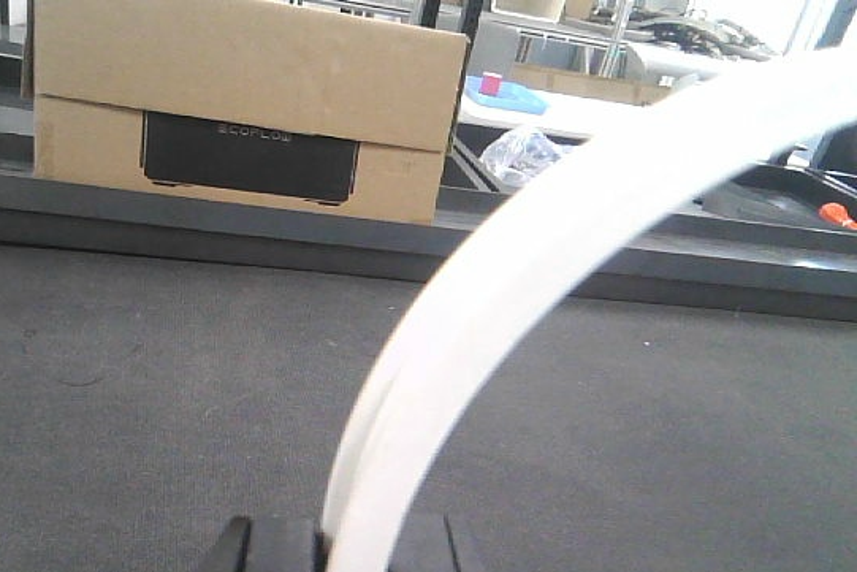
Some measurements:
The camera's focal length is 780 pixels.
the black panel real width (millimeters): 74
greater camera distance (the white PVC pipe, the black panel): black panel
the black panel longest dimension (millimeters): 241
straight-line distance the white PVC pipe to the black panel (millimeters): 833
